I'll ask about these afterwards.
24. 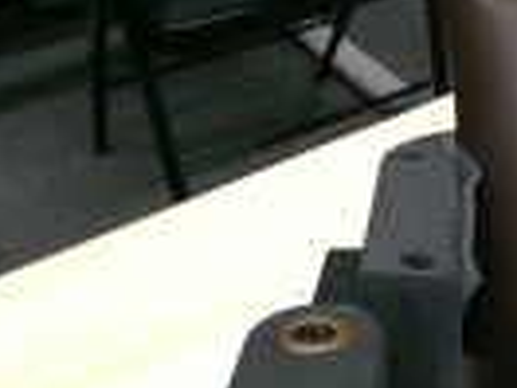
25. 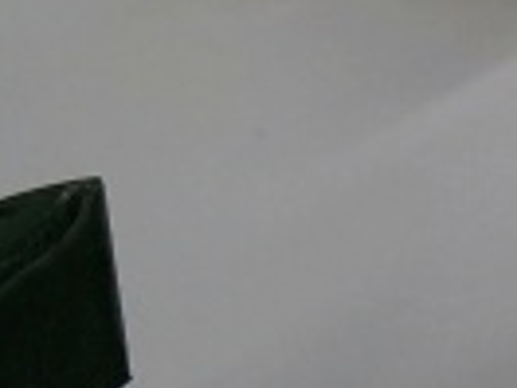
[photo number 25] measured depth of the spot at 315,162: 9.3 inches.
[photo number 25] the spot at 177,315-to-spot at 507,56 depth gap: 1.4 inches.
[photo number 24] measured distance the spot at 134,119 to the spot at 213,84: 6.6 inches.
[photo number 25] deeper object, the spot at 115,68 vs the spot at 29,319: The spot at 115,68.
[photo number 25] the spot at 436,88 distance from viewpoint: 9.7 inches.
